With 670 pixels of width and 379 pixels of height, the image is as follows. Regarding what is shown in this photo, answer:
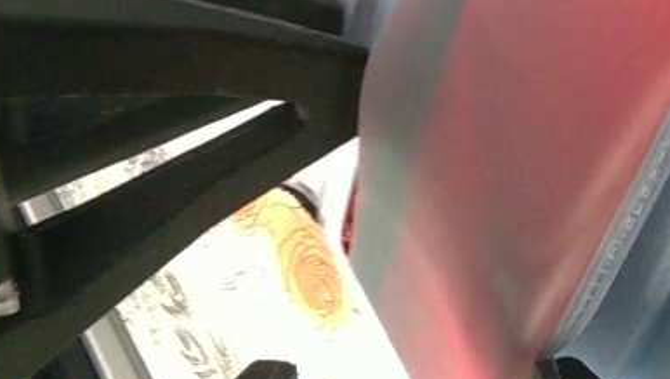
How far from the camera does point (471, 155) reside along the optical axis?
0.10 meters

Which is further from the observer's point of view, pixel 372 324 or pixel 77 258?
pixel 372 324

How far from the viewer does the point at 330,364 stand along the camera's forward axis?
0.579 feet

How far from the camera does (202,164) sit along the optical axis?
0.12 m

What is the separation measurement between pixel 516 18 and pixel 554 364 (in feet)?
0.14

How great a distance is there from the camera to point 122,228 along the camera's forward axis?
0.12m

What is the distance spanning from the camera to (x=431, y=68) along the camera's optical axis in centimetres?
10.5

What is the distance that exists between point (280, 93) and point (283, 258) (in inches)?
3.07

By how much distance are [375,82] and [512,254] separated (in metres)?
0.04

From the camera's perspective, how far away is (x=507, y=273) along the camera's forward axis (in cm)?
9.8

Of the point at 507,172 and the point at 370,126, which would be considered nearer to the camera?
the point at 507,172

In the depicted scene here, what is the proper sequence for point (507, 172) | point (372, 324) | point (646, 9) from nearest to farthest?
point (646, 9), point (507, 172), point (372, 324)

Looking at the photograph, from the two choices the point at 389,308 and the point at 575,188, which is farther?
the point at 389,308

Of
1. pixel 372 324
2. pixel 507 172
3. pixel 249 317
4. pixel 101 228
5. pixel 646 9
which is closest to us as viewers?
pixel 646 9

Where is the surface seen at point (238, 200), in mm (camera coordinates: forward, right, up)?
(121, -15, -2)

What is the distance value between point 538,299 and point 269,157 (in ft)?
0.16

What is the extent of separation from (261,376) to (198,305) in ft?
0.48

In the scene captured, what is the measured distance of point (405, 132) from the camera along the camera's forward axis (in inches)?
4.46

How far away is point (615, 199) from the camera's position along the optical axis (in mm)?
82

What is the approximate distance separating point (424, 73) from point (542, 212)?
0.03 metres

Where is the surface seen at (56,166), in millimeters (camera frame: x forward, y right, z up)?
(139, -49, 4)

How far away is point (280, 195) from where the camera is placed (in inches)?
6.95

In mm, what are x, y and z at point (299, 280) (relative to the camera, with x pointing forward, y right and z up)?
(179, -8, -21)
